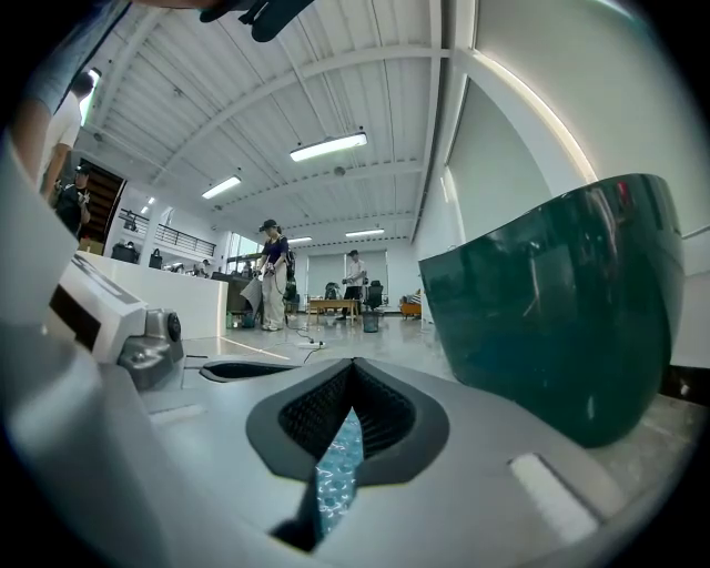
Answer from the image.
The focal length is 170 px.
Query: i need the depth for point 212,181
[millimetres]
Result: 2587 millimetres
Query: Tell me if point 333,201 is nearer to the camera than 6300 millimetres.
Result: yep
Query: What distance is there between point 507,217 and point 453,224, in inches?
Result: 40.3 inches
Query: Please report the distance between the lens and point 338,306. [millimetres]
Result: 2881 millimetres
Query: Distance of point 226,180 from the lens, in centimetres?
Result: 224.4 centimetres
